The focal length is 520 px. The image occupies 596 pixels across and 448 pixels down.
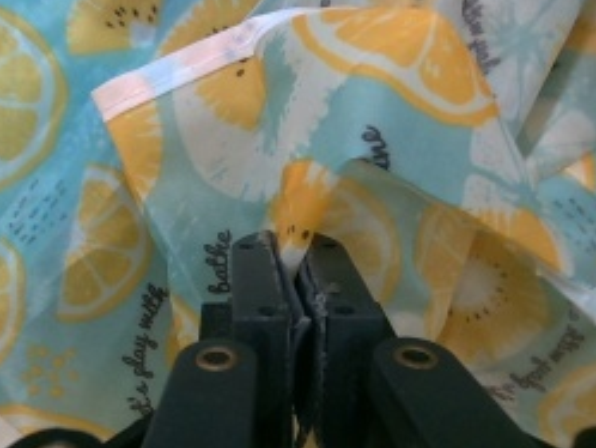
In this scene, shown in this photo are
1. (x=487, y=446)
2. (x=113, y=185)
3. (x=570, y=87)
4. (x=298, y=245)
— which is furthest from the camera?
(x=570, y=87)

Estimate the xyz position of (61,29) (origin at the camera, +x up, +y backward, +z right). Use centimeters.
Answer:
(5.1, -13.2, -6.3)

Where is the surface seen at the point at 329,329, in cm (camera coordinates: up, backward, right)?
(-1.5, -7.5, 0.4)

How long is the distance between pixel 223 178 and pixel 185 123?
13 millimetres

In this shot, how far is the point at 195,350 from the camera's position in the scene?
2.71 inches

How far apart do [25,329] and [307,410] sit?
0.076m

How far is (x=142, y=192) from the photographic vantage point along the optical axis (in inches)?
3.73

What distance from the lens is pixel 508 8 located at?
6.21 inches

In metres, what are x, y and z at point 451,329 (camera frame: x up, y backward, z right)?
(-0.025, -0.128, 0.036)

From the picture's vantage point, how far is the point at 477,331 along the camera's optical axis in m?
0.130

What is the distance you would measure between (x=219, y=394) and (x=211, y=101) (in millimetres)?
59

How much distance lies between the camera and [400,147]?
97mm

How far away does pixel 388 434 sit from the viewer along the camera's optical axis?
0.068 metres

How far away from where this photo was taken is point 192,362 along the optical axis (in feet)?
0.219

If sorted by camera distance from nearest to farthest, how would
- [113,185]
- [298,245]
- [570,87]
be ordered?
1. [298,245]
2. [113,185]
3. [570,87]

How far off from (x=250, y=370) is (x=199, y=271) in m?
0.035

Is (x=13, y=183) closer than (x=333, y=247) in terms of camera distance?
No

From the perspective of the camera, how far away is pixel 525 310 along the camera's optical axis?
134mm

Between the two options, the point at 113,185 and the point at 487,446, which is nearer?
the point at 487,446

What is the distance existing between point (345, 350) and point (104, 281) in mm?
71

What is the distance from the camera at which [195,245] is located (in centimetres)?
9.7

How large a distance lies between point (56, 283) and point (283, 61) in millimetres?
73
